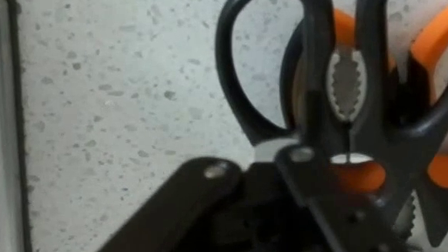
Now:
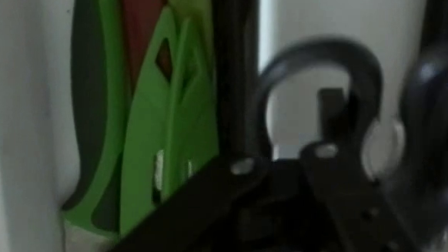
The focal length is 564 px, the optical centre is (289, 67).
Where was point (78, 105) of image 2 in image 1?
out of view
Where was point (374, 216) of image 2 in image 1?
on the gripper
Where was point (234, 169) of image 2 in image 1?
on the gripper
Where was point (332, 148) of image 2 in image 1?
on the gripper
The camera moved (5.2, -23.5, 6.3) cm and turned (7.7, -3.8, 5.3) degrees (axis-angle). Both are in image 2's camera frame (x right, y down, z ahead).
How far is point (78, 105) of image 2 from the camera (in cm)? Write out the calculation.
Same point in image 1: out of view, so can't triangulate
Depth ≈ 22.1 cm
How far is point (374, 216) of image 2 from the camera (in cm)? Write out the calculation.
Same point in image 1: it moves with the camera, so can't triangulate
Depth ≈ 9.7 cm
